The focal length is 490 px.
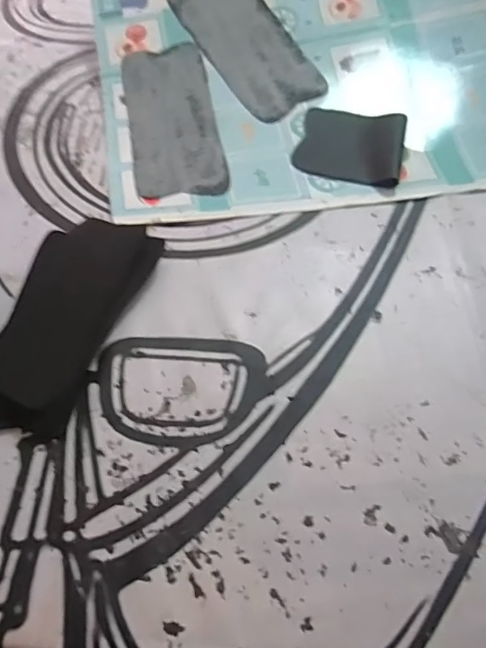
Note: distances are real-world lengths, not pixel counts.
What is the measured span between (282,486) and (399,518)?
0.269 feet

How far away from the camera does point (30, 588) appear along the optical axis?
11.69 inches

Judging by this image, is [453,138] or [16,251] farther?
[453,138]

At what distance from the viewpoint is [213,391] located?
0.384 meters

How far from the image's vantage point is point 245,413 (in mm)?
377

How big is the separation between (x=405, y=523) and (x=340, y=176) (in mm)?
354

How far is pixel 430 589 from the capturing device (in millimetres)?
318

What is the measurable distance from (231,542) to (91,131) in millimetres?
456

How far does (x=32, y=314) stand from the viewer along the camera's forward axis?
0.396 metres

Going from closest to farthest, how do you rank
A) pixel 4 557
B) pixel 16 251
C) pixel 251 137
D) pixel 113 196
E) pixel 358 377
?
pixel 4 557 < pixel 358 377 < pixel 16 251 < pixel 113 196 < pixel 251 137

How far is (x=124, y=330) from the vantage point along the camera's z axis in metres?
0.402

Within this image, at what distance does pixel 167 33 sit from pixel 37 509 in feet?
1.847

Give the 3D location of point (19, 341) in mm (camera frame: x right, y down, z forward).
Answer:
(-177, 14, 380)

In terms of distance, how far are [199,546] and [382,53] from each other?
58.6cm

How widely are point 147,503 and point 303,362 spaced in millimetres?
165

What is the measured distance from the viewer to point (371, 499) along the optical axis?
34.8 centimetres

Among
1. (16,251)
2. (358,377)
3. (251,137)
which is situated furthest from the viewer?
(251,137)

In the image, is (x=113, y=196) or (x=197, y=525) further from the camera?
(x=113, y=196)

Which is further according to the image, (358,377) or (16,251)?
(16,251)

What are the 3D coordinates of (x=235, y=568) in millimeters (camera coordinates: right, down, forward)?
(-5, 159, 314)

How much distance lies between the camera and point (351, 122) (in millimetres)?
572

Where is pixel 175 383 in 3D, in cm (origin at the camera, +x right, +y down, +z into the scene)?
(-5.4, 4.7, 38.5)

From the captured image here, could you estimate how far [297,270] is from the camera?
0.463 meters
